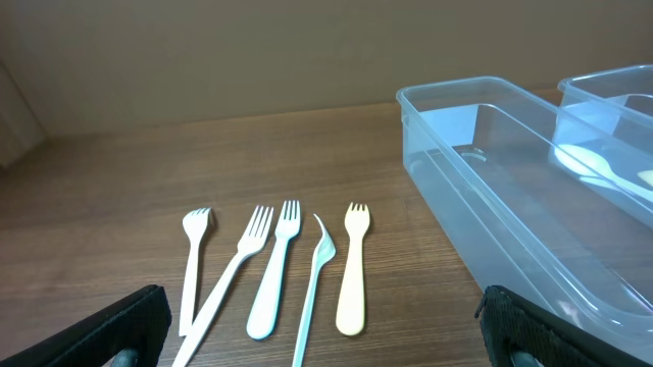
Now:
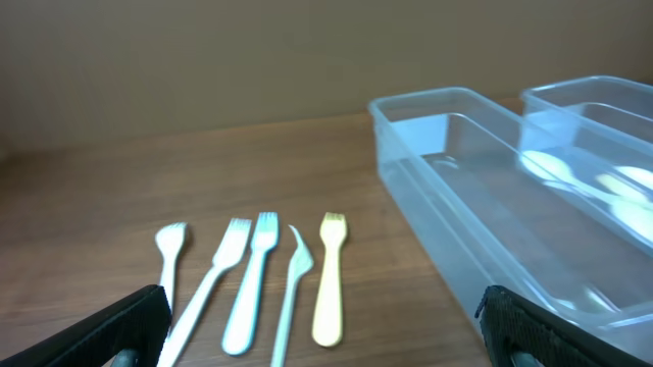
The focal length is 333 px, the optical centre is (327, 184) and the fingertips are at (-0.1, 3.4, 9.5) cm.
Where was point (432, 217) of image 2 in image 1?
[461, 210]
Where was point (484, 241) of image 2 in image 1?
[519, 235]
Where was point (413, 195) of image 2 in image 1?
[441, 187]
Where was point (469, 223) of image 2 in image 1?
[503, 216]
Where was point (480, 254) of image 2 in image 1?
[512, 248]
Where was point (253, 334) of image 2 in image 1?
[276, 320]
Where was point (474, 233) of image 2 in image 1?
[509, 227]
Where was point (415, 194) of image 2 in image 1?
[444, 185]
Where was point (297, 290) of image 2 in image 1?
[320, 278]
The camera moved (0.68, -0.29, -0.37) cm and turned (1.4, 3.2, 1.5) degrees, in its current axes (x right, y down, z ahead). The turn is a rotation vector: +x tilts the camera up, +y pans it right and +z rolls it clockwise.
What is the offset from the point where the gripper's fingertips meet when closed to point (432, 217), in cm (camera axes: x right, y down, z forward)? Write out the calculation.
Same point in image 1: (461, 210)
Lens distortion: small
Without the rotation = (461, 210) rotated by (-1.4, -3.2, -1.5) degrees = (441, 214)
Parallax in x = 441 - 432 = 9 px, too small to triangulate
Depth by eye ~ 29.0 cm
Right of the camera = (x - centre x) * depth / focal length = (432 - 327) * 29.0 / 333 = 9.1 cm
Down from the camera = (y - centre y) * depth / focal length = (217 - 184) * 29.0 / 333 = 2.9 cm
Offset = (right, down, depth) - fingertips = (9.1, 2.9, 29.0) - (-0.1, 3.4, 9.5) = (9.2, -0.5, 19.5) cm
Between the fingers? no
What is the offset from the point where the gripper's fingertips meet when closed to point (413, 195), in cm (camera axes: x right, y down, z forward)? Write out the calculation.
Same point in image 1: (441, 187)
Lens distortion: small
Without the rotation = (441, 187) rotated by (-1.4, -3.2, -1.5) degrees = (421, 192)
Parallax in x = 421 - 413 = 8 px, too small to triangulate
Depth by eye ~ 32.1 cm
Right of the camera = (x - centre x) * depth / focal length = (413 - 327) * 32.1 / 333 = 8.3 cm
Down from the camera = (y - centre y) * depth / focal length = (195 - 184) * 32.1 / 333 = 1.1 cm
Offset = (right, down, depth) - fingertips = (8.3, 1.1, 32.1) - (-0.1, 3.4, 9.5) = (8.4, -2.3, 22.6) cm
Between the fingers? no
